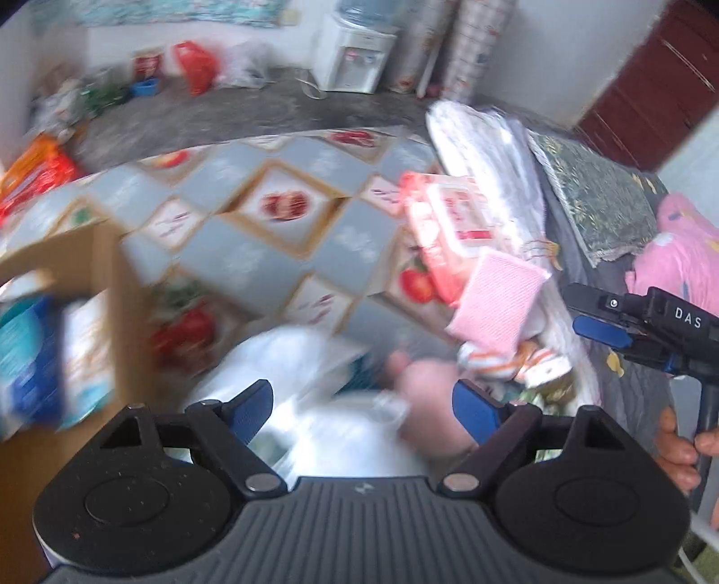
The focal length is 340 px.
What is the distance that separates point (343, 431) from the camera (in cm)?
19.8

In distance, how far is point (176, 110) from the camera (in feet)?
3.38

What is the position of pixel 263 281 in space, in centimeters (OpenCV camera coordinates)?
(-10.7, -2.8, 34.9)

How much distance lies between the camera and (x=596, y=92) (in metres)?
1.71

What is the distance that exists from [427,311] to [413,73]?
5.097 ft

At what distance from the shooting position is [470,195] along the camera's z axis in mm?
426

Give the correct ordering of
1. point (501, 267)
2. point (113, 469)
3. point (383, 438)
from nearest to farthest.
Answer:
1. point (113, 469)
2. point (383, 438)
3. point (501, 267)

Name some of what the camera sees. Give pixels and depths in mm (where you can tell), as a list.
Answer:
- dark green patterned cushion (593,198): 515 mm
- pink ribbed cloth (494,301): 339 mm
- cardboard box (108,279): 189 mm
- fruit-patterned tablecloth (279,252): 368 mm
- water dispenser (355,54)
- red-and-white soft pack (445,216): 395 mm

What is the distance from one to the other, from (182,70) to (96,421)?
1.62 metres

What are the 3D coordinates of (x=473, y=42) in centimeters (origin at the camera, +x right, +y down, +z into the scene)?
(53.5, -127.8, 117.2)

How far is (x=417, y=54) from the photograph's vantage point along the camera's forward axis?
4.149 ft

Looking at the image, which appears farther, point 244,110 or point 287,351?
point 244,110

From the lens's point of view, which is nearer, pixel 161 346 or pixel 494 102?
pixel 161 346

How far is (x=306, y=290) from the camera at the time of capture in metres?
0.36

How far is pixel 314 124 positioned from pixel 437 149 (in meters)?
0.84

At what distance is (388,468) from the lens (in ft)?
0.64

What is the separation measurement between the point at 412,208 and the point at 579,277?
27.1cm

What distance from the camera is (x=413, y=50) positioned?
49.04 inches
